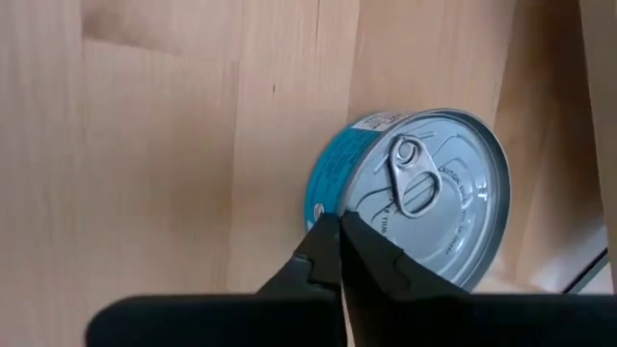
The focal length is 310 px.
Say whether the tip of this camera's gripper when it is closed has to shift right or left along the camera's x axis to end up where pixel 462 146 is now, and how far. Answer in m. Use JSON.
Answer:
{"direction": "right", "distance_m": 0.054}

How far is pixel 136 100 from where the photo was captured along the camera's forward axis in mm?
96

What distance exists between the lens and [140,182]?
10.1cm

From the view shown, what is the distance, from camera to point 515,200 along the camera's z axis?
17.4 centimetres

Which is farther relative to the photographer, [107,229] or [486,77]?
[486,77]

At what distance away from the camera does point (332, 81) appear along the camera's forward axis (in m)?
0.12

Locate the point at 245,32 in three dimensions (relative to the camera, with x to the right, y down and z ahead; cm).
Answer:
(-2.0, -4.6, 10.4)

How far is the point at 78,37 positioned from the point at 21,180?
0.04 meters

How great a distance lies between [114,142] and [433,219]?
0.12 meters

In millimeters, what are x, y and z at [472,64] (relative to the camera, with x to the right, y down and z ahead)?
(77, -50, 143)

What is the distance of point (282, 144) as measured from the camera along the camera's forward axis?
11.6cm

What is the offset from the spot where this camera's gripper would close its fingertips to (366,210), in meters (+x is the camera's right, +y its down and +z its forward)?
(0.012, -0.004, 0.006)

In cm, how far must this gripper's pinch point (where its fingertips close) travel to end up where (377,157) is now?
2.8

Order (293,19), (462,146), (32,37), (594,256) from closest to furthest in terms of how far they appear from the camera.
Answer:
(32,37), (293,19), (462,146), (594,256)

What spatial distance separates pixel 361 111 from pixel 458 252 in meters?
0.08

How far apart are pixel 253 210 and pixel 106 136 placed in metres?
0.05

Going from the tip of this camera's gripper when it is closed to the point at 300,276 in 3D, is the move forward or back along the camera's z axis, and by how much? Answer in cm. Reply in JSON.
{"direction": "back", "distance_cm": 4.6}

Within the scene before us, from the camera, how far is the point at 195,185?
10.7 centimetres

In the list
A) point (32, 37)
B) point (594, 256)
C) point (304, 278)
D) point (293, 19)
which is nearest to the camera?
point (304, 278)

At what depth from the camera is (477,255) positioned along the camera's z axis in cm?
14.1

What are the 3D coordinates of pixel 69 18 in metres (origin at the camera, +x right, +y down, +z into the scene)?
(-0.065, -0.042, 0.086)

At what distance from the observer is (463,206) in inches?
5.31

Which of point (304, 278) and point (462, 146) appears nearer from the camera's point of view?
point (304, 278)

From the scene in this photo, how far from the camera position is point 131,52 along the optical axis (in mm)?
93

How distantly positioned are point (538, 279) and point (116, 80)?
250 mm

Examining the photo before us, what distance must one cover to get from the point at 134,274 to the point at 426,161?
4.40 inches

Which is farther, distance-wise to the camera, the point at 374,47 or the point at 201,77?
the point at 374,47
